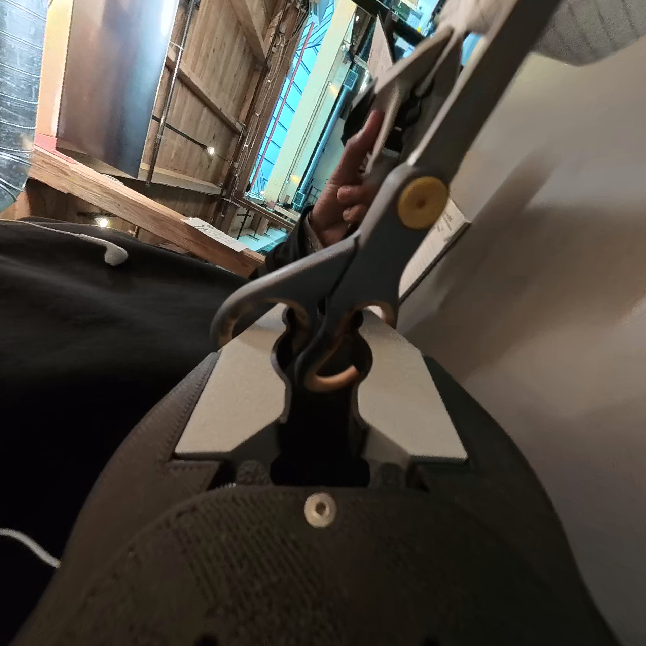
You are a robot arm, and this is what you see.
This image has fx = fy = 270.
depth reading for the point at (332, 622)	4 cm
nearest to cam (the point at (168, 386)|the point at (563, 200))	The point at (563, 200)
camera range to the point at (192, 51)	347 cm
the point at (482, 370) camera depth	19 cm
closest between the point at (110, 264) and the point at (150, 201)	The point at (110, 264)
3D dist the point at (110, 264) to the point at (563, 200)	44 cm
